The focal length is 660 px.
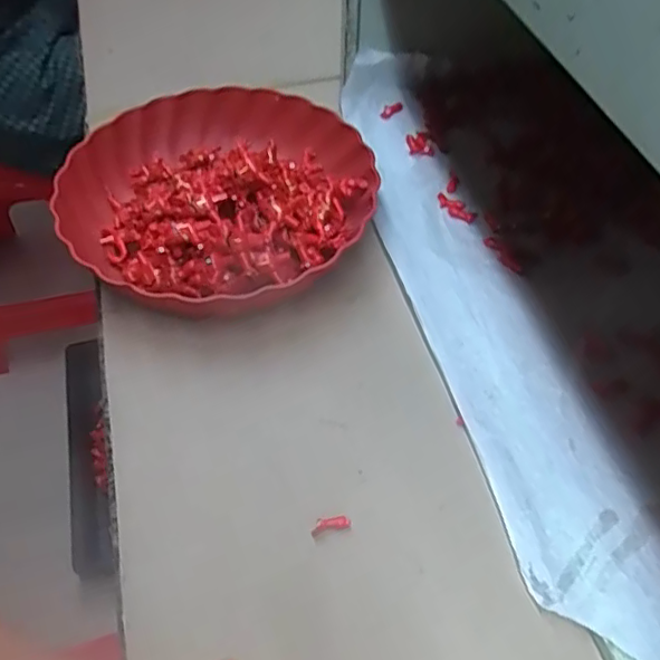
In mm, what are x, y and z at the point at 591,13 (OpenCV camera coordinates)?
(99, -120, 256)

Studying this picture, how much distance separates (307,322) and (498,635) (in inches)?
9.37

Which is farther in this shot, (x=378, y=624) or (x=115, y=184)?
(x=115, y=184)

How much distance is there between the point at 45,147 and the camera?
964mm

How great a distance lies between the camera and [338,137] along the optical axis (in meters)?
0.543

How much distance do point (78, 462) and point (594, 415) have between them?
0.964 m

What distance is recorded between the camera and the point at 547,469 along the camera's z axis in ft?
1.306

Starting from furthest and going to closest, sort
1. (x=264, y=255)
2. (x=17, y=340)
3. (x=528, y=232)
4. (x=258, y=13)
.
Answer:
(x=17, y=340), (x=258, y=13), (x=528, y=232), (x=264, y=255)

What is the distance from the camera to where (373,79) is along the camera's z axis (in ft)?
1.893

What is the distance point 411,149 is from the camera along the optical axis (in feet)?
1.846

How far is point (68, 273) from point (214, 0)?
2.754 ft

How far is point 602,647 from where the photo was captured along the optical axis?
34.4 cm

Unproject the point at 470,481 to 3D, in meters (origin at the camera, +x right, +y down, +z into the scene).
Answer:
(0.086, 0.093, 0.406)

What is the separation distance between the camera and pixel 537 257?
0.496 meters

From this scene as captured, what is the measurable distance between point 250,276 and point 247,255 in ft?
0.049

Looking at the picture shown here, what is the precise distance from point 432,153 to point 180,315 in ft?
0.846

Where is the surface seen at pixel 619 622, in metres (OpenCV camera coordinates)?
(0.151, 0.153, 0.345)

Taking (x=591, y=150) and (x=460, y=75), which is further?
(x=460, y=75)

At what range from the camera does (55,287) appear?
4.919 feet

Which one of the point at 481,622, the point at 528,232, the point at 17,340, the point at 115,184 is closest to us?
the point at 481,622

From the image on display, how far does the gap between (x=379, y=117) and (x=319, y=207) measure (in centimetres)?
15.2

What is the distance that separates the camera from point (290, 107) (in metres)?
0.569

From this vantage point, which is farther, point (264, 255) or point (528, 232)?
point (528, 232)
